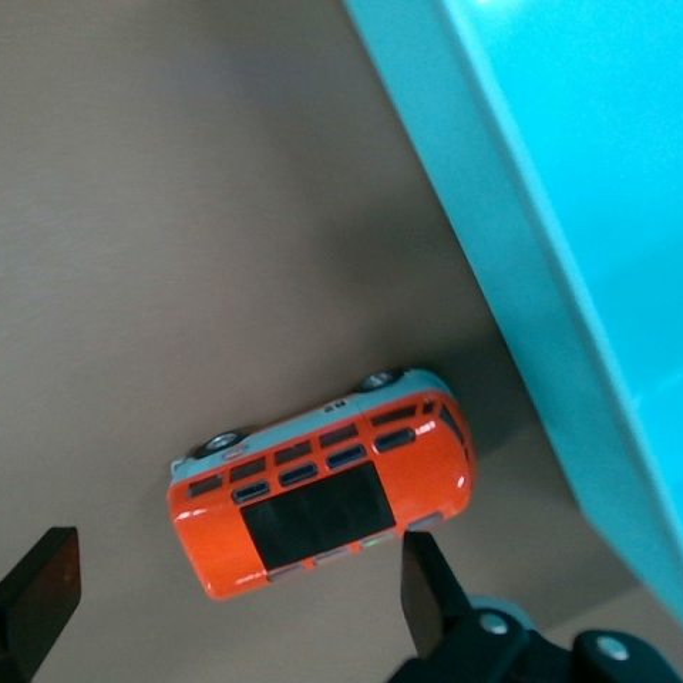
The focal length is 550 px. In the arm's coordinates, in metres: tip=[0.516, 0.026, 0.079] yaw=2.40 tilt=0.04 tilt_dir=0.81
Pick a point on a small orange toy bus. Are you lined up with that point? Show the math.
Small orange toy bus: at (273, 501)
Spot straight below the gripper: (251, 495)
Offset right in the picture ≈ 0.009 m
Offset up in the picture ≈ -0.003 m
Picture right, in the arm's axes = (cos(yaw), sin(yaw)) = (cos(2.40), sin(2.40)) = (-0.737, 0.675)
Picture up, in the arm's axes = (-sin(yaw), cos(yaw)) = (-0.675, -0.737)
Move = offset right × picture right + offset up × picture up = 0.009 × (-0.737, 0.675) + (-0.003) × (-0.675, -0.737) = (-0.005, 0.008) m
Goal = tip + move = (0.516, 0.026) + (-0.005, 0.008) = (0.511, 0.034) m
Length of the move = √((-0.005)² + 0.008²) = 0.009 m
Lined up (within 0.02 m)? 0.009 < 0.02, so yes
